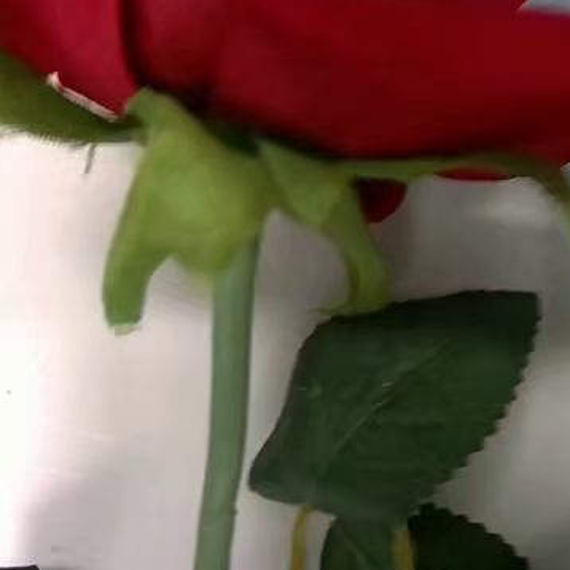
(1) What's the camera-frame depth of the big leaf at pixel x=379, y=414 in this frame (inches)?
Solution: 3.7 in
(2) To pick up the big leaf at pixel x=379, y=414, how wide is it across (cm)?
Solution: 3.2 cm
